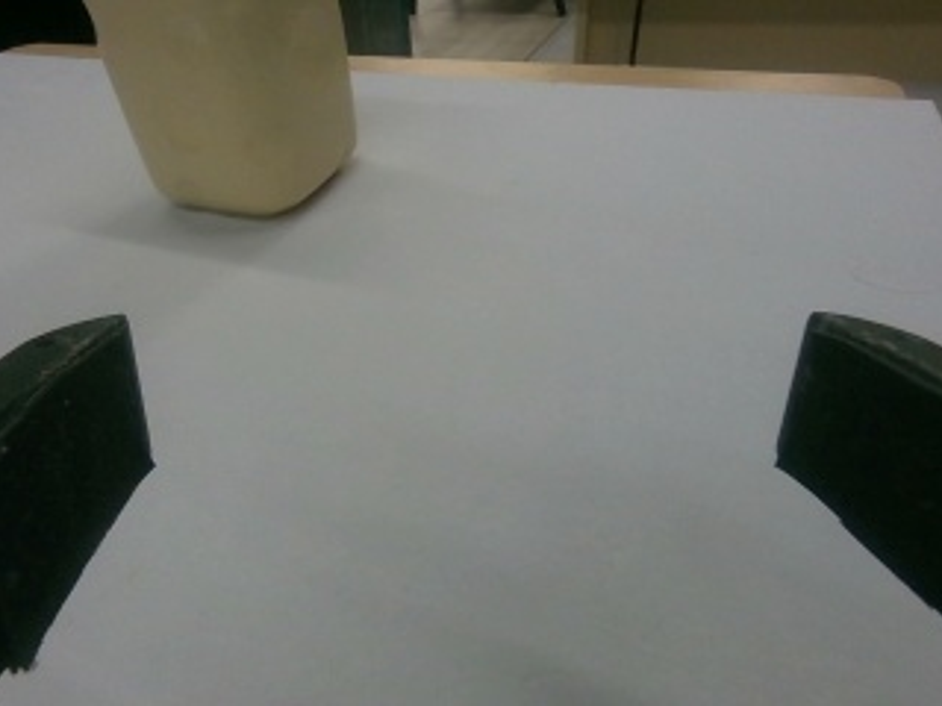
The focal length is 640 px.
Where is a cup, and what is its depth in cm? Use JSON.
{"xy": [236, 101], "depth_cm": 24.8}
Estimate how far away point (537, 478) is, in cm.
16.4
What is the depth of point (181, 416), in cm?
19.6
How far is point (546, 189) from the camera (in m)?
0.28
